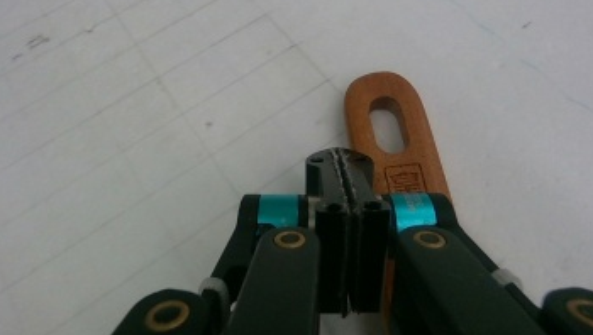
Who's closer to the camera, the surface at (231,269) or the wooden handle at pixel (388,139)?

the surface at (231,269)

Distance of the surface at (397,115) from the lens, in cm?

roughly 12.0 centimetres

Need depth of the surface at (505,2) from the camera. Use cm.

roughly 13.7 centimetres

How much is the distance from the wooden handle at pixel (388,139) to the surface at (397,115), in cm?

roughly 0.8 centimetres

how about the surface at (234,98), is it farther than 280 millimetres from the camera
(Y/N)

N

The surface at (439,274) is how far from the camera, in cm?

roughly 5.9 centimetres

